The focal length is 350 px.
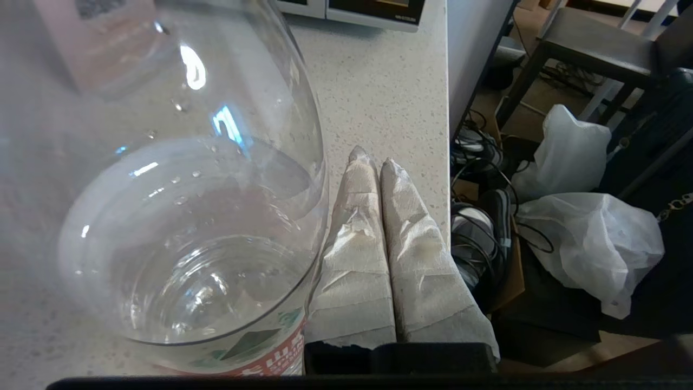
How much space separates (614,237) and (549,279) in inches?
7.57

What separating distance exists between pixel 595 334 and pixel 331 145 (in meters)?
0.900

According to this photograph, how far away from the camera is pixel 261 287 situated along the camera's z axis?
0.189 m

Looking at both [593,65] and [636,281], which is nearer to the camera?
[636,281]

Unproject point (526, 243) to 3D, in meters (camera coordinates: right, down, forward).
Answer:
(0.455, 0.120, 0.884)

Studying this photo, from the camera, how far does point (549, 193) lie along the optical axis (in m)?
0.964

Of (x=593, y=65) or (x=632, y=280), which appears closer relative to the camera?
(x=632, y=280)

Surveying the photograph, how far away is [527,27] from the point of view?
6.293 feet

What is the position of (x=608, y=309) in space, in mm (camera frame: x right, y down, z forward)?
(617, 268, 816)

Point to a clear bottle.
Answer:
[184,228]

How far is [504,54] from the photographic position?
1.564m

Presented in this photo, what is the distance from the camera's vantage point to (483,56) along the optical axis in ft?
2.351

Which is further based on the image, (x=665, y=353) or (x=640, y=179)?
(x=640, y=179)

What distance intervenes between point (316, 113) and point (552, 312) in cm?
81.4

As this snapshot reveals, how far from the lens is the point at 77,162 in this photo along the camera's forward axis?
220mm

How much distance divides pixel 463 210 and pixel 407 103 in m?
0.565

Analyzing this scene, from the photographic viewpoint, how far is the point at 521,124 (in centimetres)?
146.7

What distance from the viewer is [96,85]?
0.835ft

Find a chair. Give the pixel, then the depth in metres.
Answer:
[595,32], 1.164 metres
